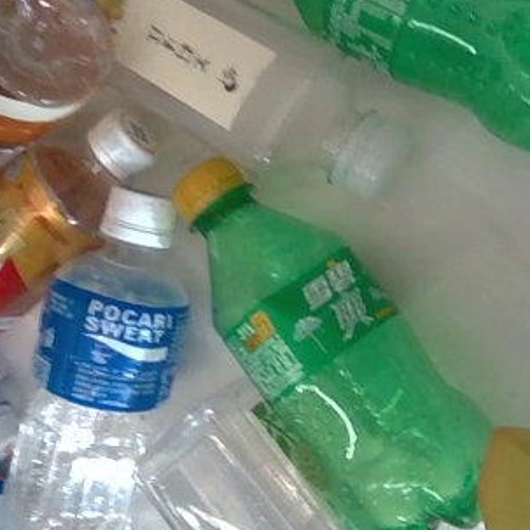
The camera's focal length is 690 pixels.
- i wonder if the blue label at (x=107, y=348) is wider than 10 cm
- No
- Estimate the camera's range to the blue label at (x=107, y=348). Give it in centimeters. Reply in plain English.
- From the lens, the blue label at (x=107, y=348) is about 27.4 cm away.
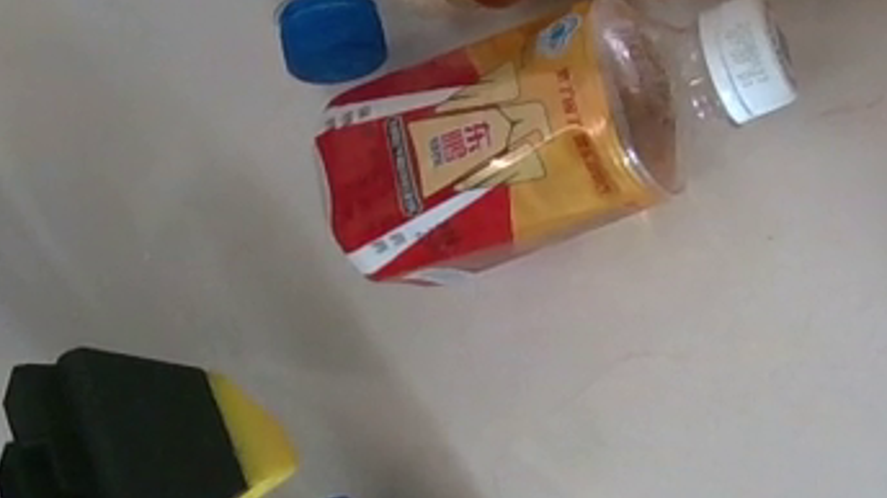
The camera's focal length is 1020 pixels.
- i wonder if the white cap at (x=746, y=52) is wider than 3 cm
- No
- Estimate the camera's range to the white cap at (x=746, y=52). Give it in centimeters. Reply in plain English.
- From the lens, the white cap at (x=746, y=52) is about 24.9 cm away.
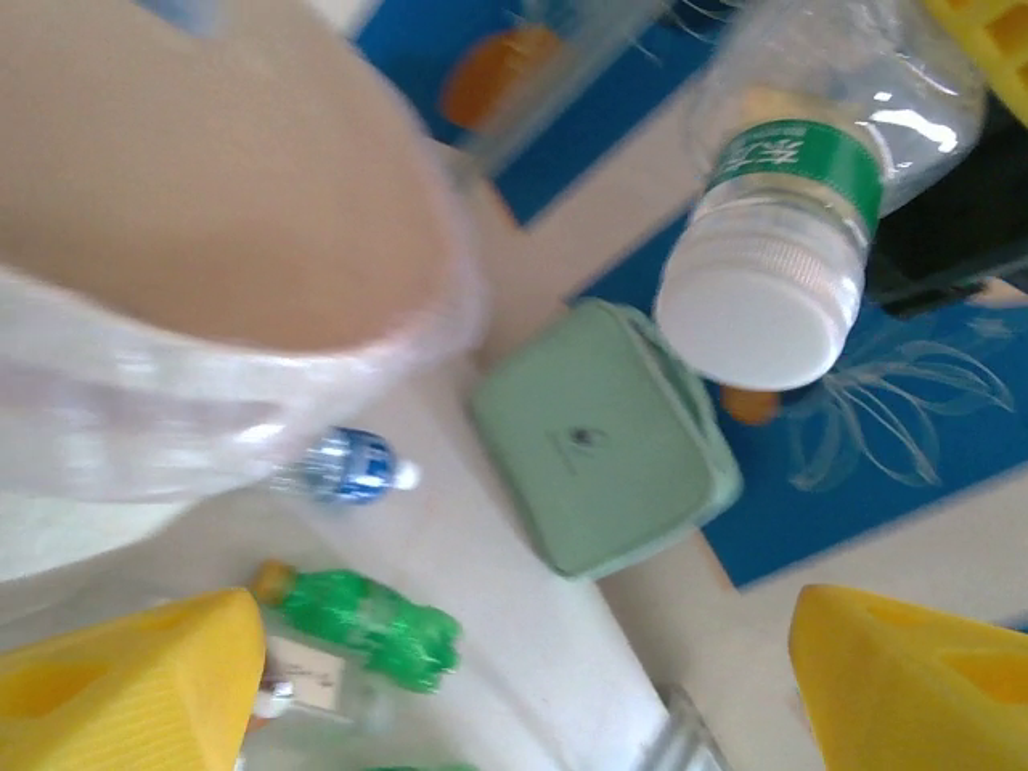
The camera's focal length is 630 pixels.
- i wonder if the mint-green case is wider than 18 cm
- Yes
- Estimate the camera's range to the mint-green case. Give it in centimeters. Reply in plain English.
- From the lens, the mint-green case is about 65.6 cm away.
